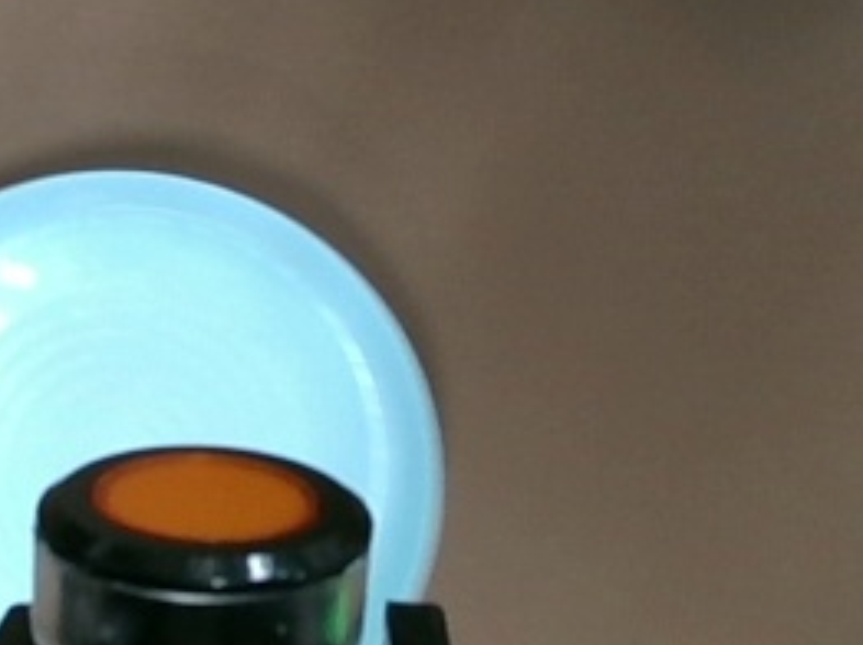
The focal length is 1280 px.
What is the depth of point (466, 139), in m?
0.385
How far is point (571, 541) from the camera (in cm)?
40.2
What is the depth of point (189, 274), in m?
0.374
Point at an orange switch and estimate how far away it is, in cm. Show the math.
Pixel: (202, 570)
Edges: (34, 580), (367, 580)
Size in pixels = 367 - 34 = 333 px
True size: about 3.4 cm
Distance = focal length * true size / size in pixels = 1280 * 3.4 / 333 = 13.1 cm
